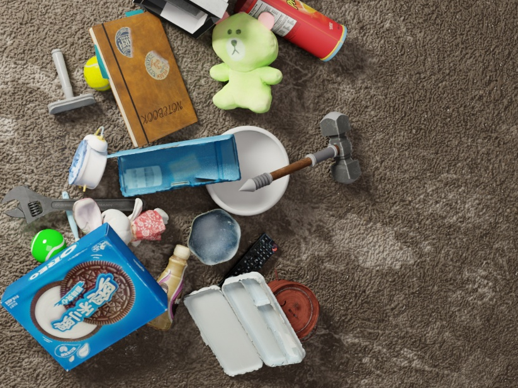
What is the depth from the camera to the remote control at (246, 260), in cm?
119.3
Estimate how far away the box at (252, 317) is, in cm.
114.5
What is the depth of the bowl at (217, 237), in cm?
115.3
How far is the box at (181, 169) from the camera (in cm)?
105.8
